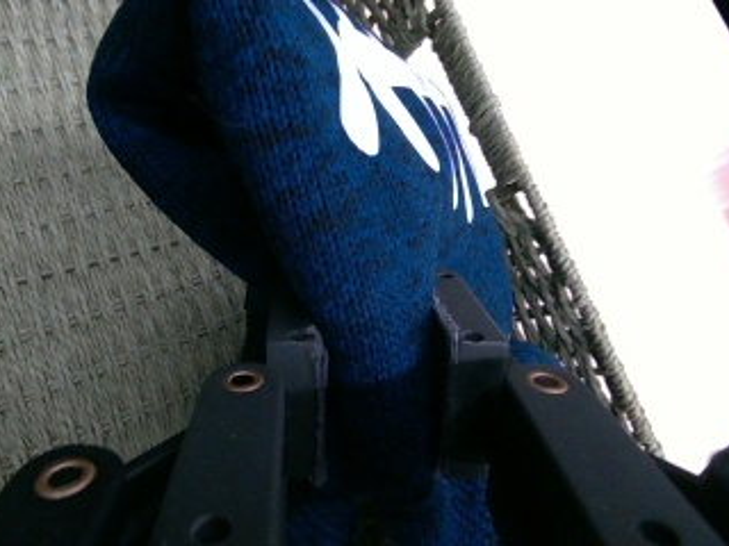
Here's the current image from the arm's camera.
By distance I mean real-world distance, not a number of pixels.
The estimated distance from the spot at (165, 255) to the spot at (527, 176) is 17.9 centimetres.
The spot at (593, 60) lies at a distance from the spot at (639, 242) of about 17.6 centimetres.
The spot at (345, 187) and the spot at (627, 251) sit about 40.2 centimetres from each other.
Along the camera's viewing axis, the spot at (438, 383) is 8.4 centimetres out.
The spot at (639, 242) sits deeper in the scene than the spot at (527, 176), by 21.2 centimetres.
Out of the spot at (627, 251) and the spot at (345, 187), the one further from the camera is the spot at (627, 251).
